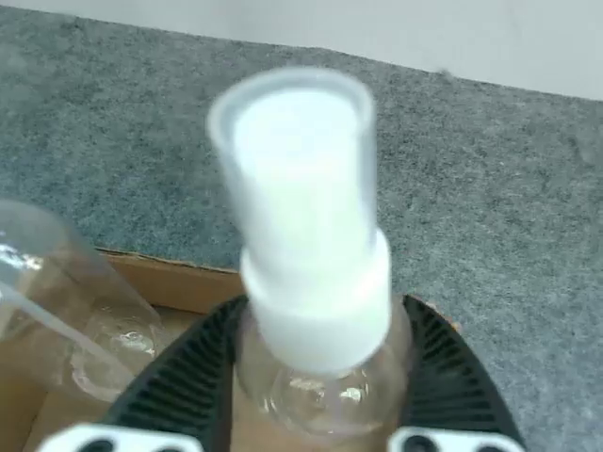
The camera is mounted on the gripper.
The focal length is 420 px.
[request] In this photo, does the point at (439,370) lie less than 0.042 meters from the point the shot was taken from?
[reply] No
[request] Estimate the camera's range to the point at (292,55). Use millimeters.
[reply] 254 millimeters
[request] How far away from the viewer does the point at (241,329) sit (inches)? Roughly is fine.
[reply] 4 inches
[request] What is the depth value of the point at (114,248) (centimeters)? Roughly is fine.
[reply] 20 centimeters
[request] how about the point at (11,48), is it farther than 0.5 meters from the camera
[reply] No
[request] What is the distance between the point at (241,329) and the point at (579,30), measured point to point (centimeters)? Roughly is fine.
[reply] 22 centimeters
